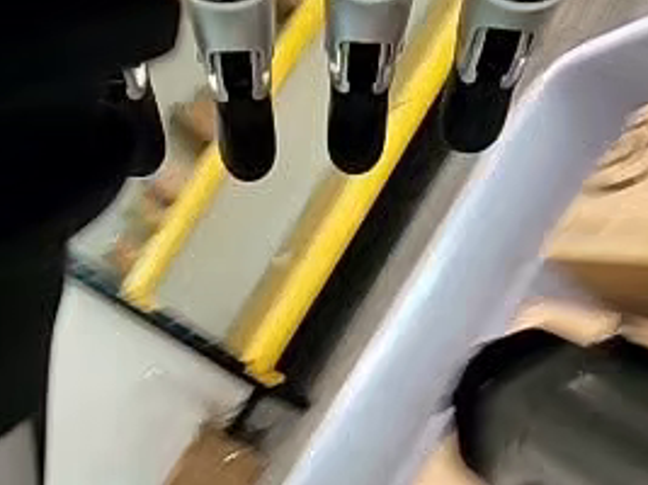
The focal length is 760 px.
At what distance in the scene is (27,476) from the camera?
0.225ft

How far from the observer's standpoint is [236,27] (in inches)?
5.76

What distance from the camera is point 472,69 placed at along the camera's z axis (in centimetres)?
15.6

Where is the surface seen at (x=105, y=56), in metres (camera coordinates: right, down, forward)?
(-0.017, -0.014, 0.059)

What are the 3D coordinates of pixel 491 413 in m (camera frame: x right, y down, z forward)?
(0.104, 0.107, 0.471)

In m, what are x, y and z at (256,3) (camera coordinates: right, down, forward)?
(-0.012, -0.043, 0.143)

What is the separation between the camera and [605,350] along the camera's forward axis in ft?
1.44

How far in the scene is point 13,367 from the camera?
6.1cm

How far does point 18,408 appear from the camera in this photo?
6.4cm

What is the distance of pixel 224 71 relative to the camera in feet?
0.52

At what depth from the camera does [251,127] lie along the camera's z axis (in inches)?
6.79

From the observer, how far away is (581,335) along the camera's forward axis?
1.521ft
